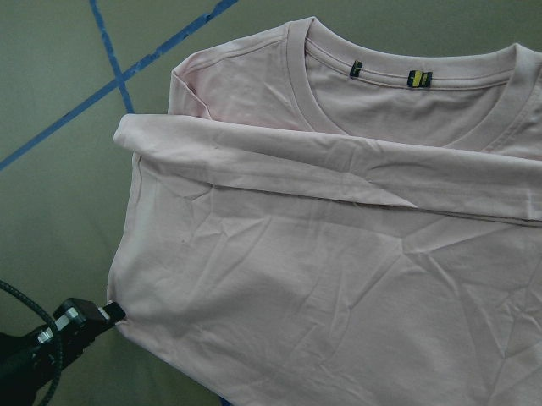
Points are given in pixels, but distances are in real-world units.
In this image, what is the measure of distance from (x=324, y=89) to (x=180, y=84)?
0.15 m

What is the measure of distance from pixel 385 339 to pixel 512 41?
0.24 metres

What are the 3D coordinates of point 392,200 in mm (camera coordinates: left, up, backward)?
(-95, 1, -309)

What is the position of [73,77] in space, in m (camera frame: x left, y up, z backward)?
(0.233, 0.146, -0.459)

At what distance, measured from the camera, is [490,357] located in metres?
0.29

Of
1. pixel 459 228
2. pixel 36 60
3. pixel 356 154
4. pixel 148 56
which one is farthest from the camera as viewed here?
pixel 36 60

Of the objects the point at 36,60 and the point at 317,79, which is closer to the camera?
the point at 317,79

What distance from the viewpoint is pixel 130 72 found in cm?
42.0

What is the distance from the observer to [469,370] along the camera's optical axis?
29.2 centimetres

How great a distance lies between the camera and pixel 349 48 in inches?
12.52

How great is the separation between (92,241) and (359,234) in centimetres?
31.7

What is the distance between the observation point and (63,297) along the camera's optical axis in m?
0.49

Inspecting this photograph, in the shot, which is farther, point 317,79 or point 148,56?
point 148,56

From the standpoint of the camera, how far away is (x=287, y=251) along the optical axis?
0.35 meters

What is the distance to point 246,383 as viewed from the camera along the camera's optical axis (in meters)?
0.38

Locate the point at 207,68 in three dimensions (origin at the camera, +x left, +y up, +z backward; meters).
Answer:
(0.062, 0.128, -0.377)

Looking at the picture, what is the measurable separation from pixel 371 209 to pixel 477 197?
0.08m

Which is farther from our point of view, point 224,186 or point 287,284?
point 224,186

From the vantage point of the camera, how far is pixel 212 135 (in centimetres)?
37.4

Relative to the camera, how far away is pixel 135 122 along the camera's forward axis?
0.42 metres

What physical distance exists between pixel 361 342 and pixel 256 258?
4.56 inches

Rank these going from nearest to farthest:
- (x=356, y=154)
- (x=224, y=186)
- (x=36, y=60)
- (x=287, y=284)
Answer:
(x=356, y=154)
(x=287, y=284)
(x=224, y=186)
(x=36, y=60)

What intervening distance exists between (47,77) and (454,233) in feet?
1.59
